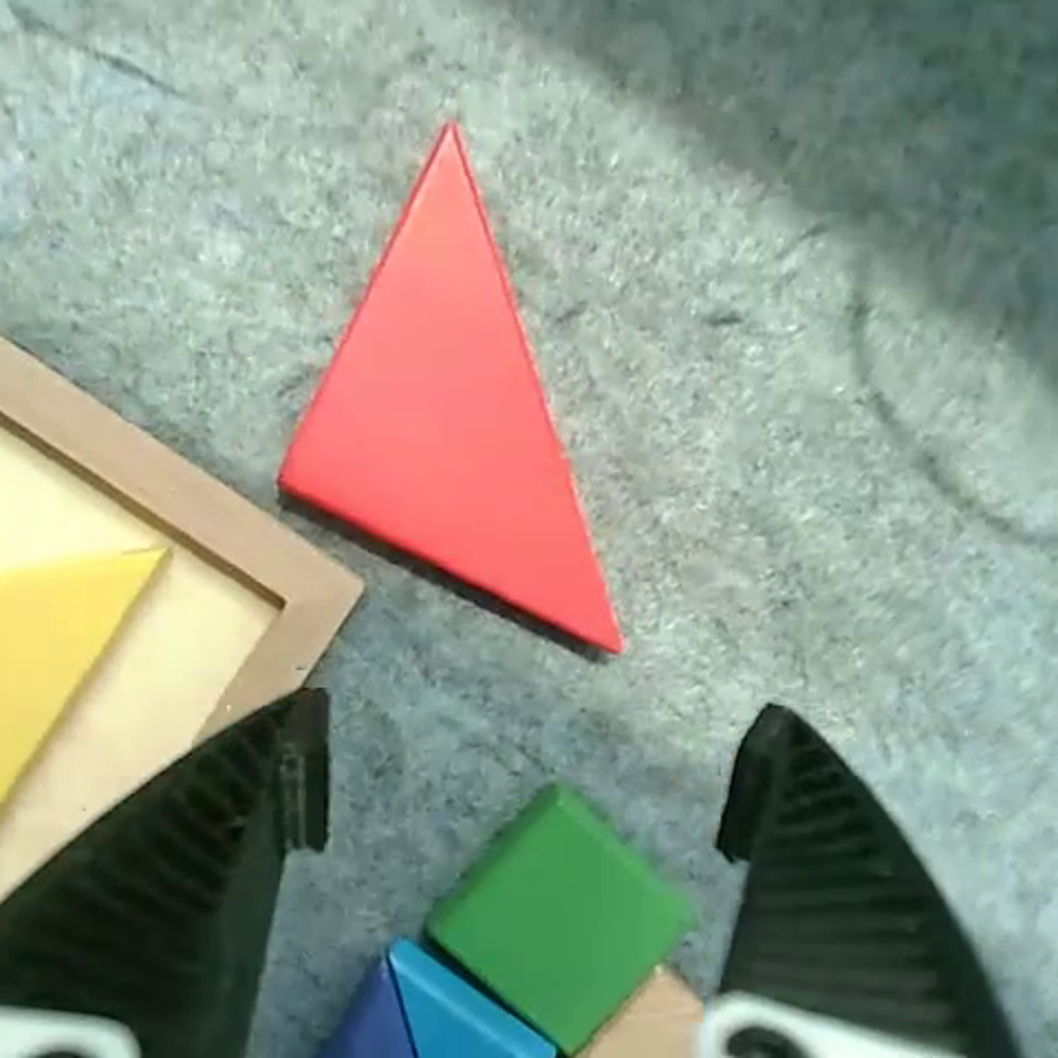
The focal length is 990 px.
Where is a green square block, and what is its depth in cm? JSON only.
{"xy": [560, 915], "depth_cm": 17.8}
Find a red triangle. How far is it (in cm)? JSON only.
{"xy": [424, 441], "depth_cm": 16.9}
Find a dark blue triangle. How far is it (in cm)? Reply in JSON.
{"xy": [375, 992], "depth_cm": 17.7}
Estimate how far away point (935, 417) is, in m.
0.184
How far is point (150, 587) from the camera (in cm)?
17.6
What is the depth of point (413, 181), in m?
0.176
